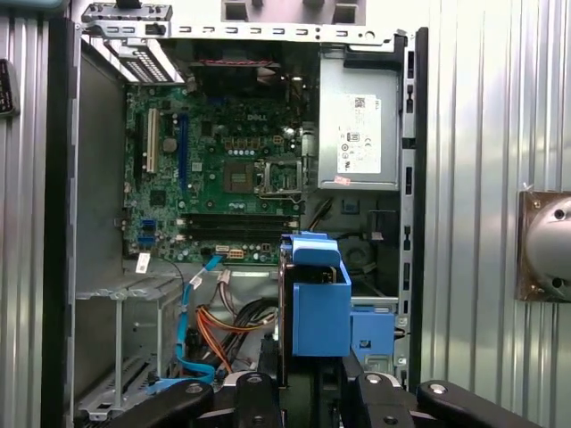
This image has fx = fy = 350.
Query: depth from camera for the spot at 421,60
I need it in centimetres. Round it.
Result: 33
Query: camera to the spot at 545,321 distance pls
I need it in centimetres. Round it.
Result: 51
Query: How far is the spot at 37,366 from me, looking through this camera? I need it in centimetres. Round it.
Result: 50
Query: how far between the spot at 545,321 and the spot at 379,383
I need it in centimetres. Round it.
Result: 54
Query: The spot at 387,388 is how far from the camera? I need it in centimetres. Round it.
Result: 11
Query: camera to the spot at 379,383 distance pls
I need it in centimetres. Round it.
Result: 11
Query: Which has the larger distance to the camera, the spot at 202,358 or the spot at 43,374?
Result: spot at 202,358
